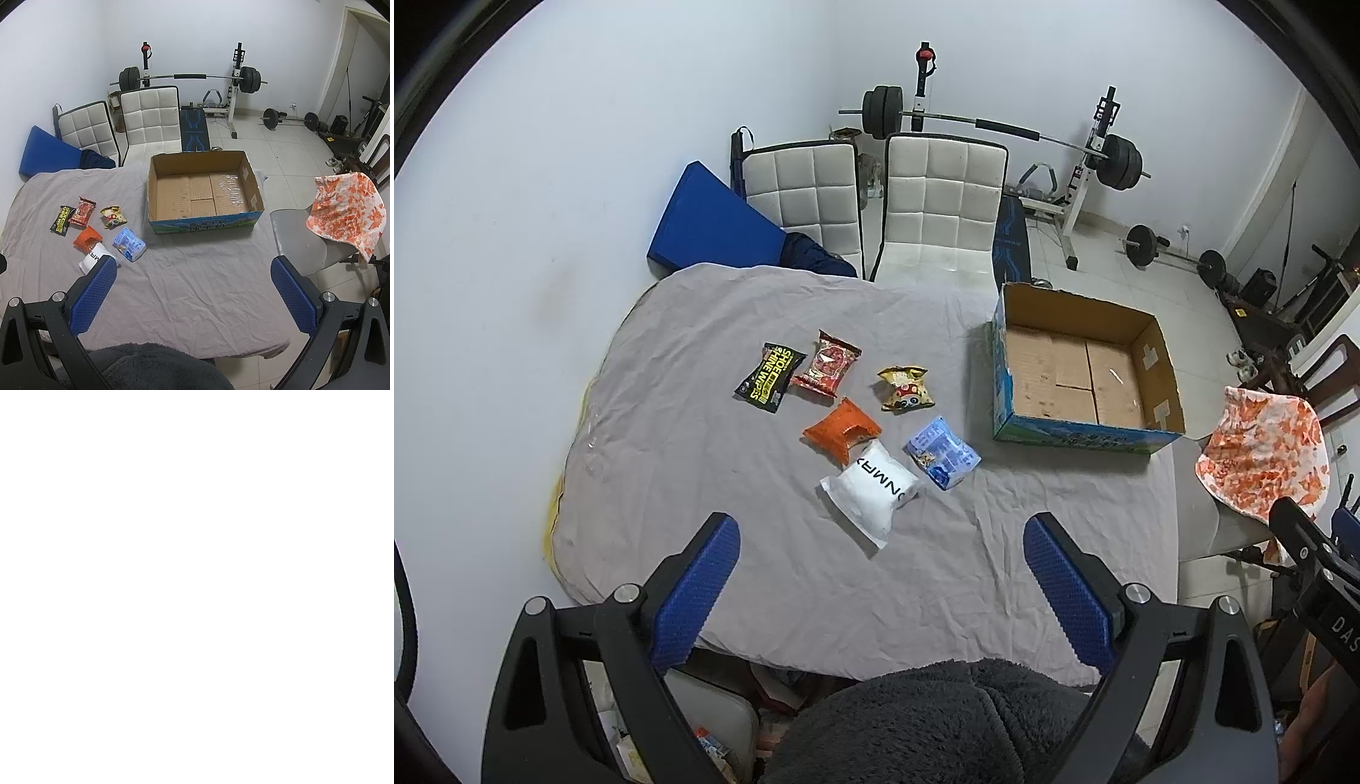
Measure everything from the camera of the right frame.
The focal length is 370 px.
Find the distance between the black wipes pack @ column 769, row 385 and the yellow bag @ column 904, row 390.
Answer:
Roughly 22.4 centimeters.
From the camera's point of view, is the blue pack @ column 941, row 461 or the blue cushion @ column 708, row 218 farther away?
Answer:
That would be the blue cushion.
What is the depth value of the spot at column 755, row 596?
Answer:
Roughly 44.7 centimeters.
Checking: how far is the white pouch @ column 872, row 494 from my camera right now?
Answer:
Its depth is about 49.3 centimeters.
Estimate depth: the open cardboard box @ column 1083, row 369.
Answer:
It's 61.6 centimeters away.
